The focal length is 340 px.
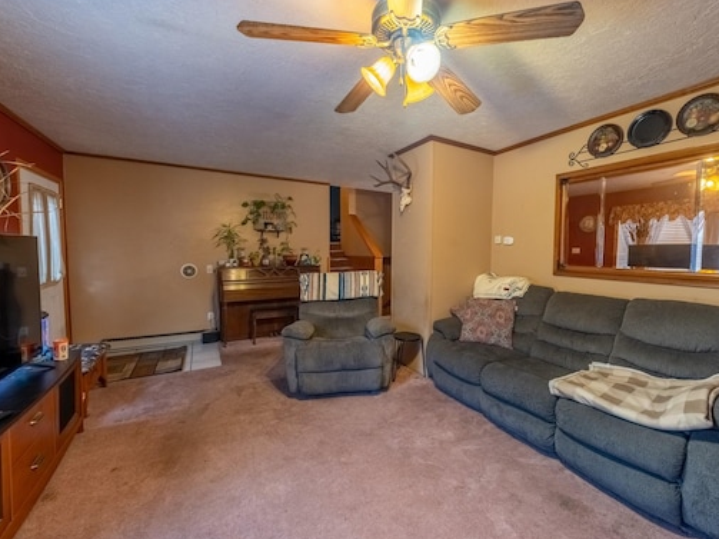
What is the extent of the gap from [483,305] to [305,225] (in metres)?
3.18

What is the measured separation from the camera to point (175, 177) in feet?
15.0

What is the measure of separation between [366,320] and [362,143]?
5.81 feet

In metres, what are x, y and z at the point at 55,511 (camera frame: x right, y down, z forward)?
(-1.42, 1.14, 1.75)

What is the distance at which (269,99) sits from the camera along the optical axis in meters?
2.45

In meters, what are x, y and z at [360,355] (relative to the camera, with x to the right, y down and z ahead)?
(0.03, 0.72, 2.89)

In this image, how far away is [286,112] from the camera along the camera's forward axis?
267 cm

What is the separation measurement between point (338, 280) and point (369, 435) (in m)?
1.58

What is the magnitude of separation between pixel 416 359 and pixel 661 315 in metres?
2.07

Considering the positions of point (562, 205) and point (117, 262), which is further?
point (117, 262)

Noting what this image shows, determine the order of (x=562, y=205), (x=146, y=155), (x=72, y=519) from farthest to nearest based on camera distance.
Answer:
(x=146, y=155) → (x=562, y=205) → (x=72, y=519)

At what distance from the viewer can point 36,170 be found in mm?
3364

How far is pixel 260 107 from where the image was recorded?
2610 millimetres

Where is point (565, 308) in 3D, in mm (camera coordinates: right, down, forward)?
(1645, 306, 2598)

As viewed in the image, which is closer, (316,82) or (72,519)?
(72,519)

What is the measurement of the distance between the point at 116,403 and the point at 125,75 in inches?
94.5

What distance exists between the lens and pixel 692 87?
204cm

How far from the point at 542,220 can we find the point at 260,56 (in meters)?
2.66

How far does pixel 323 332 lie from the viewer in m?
3.37

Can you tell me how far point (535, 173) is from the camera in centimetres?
316

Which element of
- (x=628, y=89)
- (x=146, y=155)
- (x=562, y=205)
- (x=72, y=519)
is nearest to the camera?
(x=72, y=519)

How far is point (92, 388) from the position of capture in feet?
10.3

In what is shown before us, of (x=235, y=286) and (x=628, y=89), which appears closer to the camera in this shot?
(x=628, y=89)
